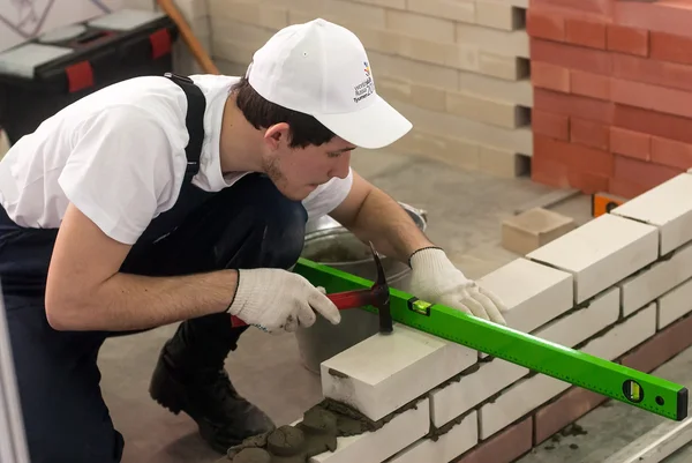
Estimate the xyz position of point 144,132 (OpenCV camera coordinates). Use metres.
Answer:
(-0.40, -0.20, 2.20)

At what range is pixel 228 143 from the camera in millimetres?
2354

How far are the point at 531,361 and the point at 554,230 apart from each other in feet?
5.12

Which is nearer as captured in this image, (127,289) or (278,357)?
(127,289)

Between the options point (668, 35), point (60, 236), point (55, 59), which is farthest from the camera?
point (55, 59)

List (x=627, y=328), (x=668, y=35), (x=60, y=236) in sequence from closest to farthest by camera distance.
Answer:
1. (x=60, y=236)
2. (x=627, y=328)
3. (x=668, y=35)

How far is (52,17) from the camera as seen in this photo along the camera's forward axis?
514cm

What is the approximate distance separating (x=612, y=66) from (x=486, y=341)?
186 cm

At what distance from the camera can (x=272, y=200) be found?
2.60 m

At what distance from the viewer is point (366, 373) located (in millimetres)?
2307

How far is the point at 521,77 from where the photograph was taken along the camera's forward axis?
4.19 m

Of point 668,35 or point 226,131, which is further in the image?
point 668,35

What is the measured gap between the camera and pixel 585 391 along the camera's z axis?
2.81 m

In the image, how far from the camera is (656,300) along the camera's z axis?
9.57 feet

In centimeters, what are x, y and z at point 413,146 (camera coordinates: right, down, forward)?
(28, -36, 466)

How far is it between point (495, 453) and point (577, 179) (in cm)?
177

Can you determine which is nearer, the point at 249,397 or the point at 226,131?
the point at 226,131

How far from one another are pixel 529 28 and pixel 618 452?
1931 millimetres

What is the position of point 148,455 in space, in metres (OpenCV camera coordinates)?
(-0.51, 0.57, 2.86)

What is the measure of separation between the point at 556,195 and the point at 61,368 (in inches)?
87.7

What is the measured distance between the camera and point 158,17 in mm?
5113

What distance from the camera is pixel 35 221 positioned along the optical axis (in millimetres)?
2449

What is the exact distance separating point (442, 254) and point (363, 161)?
208 centimetres
